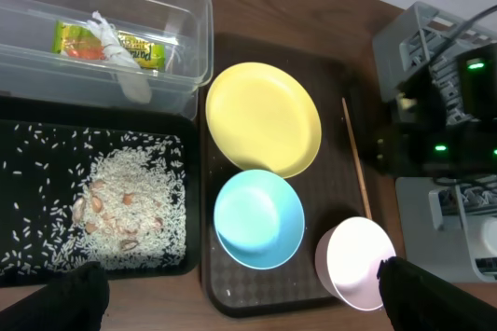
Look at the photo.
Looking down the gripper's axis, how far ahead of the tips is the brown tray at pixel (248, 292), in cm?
20.1 centimetres
